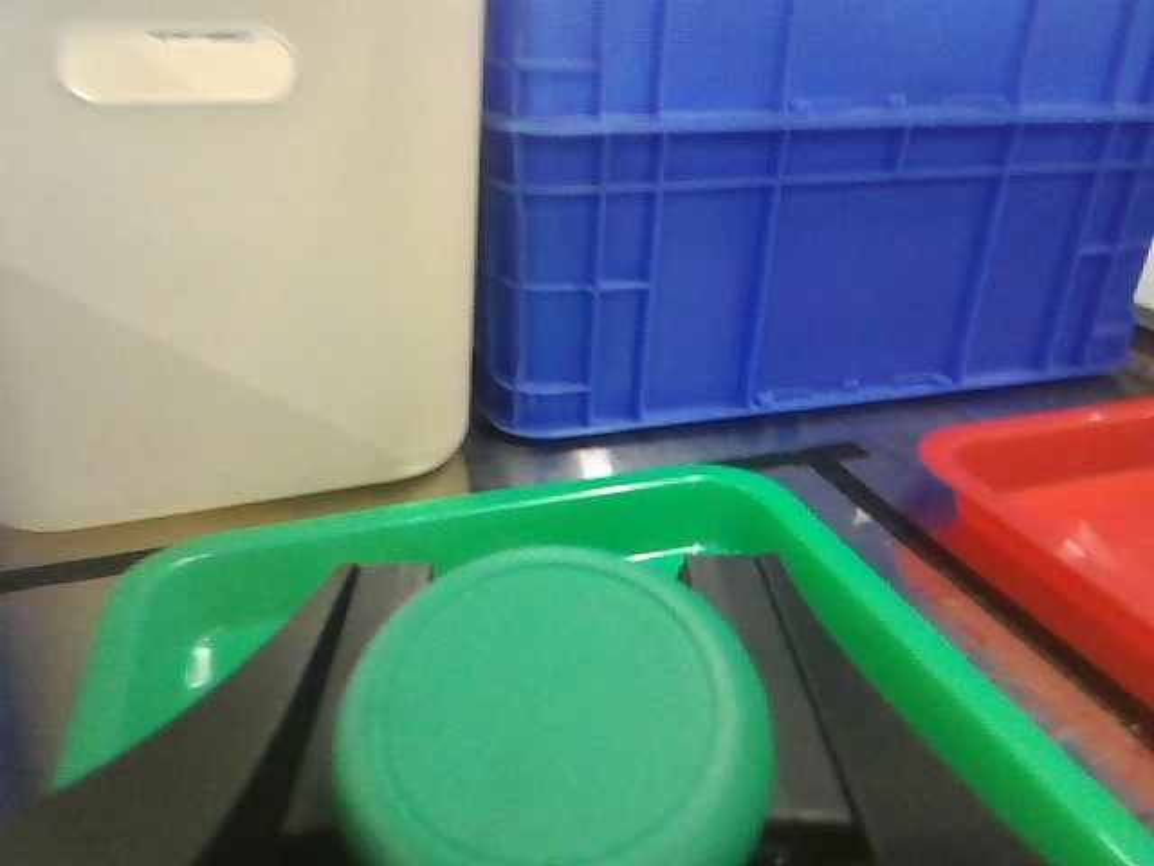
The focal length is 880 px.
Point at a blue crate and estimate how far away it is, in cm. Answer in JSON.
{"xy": [714, 251], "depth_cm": 45.2}
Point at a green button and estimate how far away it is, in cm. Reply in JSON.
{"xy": [554, 711], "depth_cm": 7.6}
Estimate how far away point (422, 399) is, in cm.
41.3
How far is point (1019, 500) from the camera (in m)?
0.422
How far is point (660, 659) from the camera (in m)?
0.080
